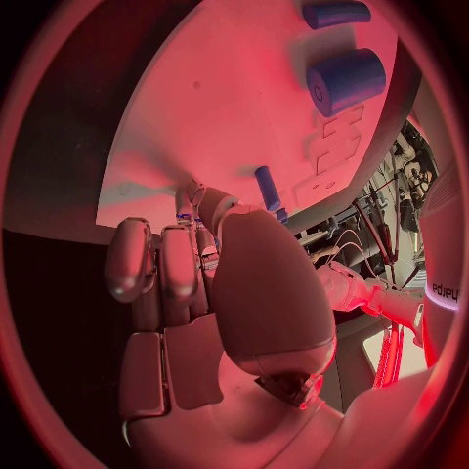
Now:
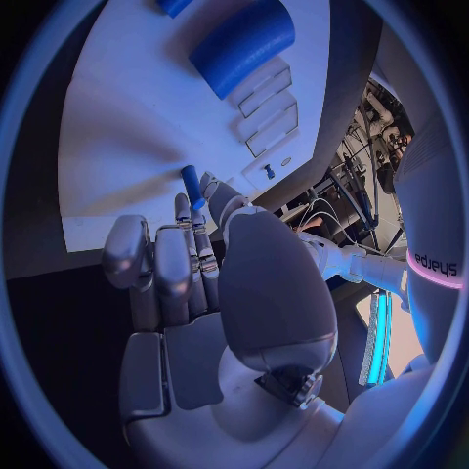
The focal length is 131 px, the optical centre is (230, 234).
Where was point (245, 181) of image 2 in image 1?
[292, 196]
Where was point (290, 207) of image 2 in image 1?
[310, 232]
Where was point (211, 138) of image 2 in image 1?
[287, 146]
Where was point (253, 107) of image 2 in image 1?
[331, 131]
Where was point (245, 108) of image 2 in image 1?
[326, 130]
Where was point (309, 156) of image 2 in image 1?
[346, 184]
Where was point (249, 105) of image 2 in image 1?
[329, 127]
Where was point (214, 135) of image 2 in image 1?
[290, 144]
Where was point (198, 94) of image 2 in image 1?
[296, 101]
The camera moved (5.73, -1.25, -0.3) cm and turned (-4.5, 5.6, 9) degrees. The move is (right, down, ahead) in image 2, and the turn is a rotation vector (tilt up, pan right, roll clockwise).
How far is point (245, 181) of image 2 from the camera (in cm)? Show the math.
Same point in image 1: (292, 196)
Lens distortion: too large to triangulate
Depth: about 24.1 cm
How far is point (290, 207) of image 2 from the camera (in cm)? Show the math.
Same point in image 1: (310, 232)
Lens distortion: too large to triangulate
Depth: about 165.4 cm
